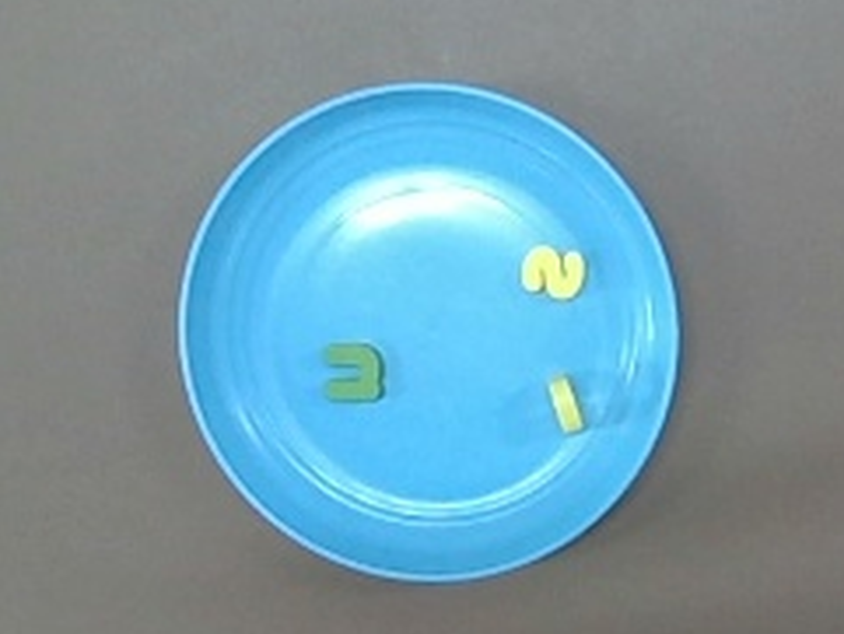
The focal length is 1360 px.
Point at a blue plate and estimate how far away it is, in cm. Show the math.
Location: (425, 292)
Opposite edges: (180, 332), (677, 332)
Span in the image = 677 − 180 = 497 px
Physical span ≈ 19.7 cm
Depth = focal length × physical span ÷ span in the image = 1360 × 19.7 ÷ 497 = 53.9 cm
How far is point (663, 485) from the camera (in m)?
0.568
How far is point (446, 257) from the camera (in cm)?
54.9
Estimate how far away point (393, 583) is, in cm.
57.6
